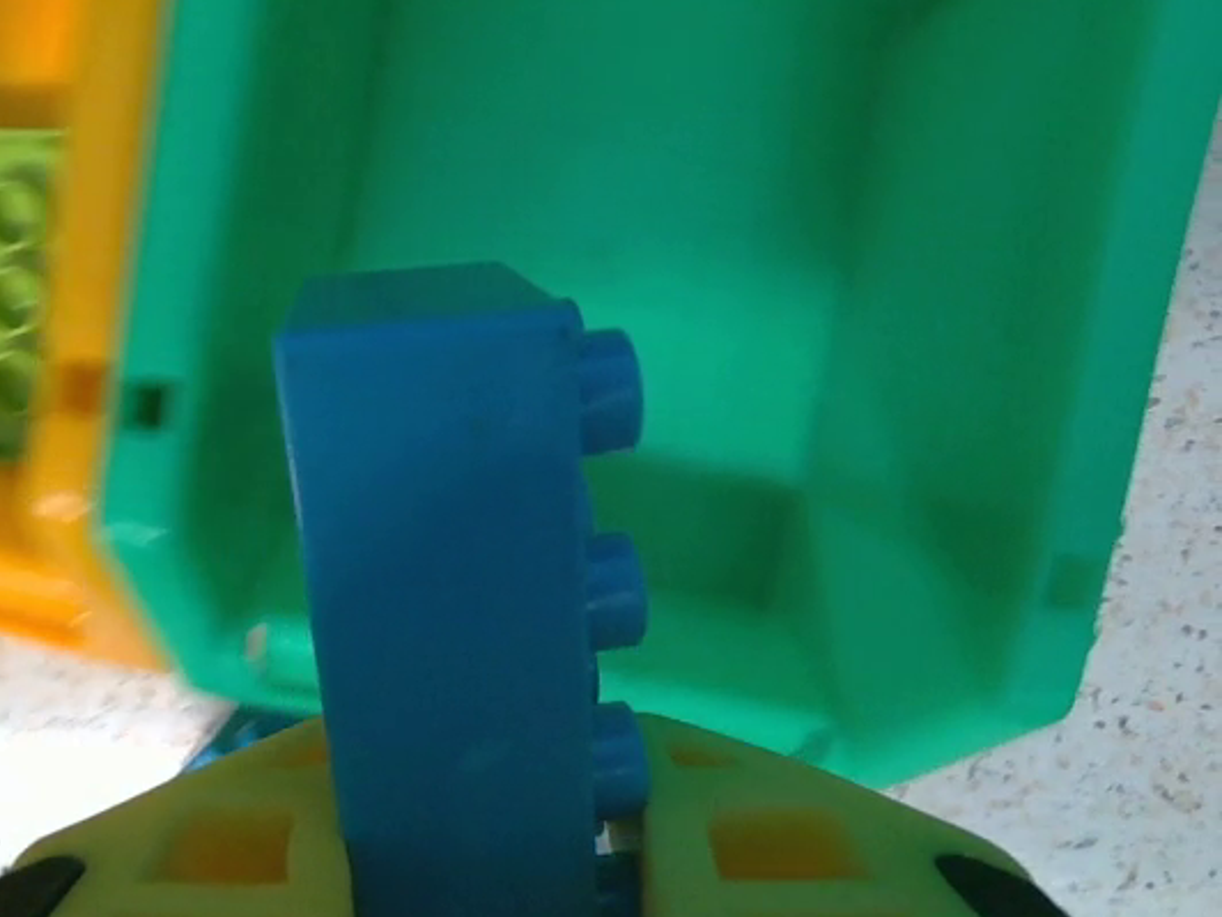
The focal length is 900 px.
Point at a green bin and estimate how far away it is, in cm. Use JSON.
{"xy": [717, 166], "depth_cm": 17.7}
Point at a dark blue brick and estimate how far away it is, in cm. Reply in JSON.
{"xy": [444, 600], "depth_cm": 6.1}
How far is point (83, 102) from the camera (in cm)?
10.3
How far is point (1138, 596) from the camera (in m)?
0.184
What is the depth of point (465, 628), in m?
0.062
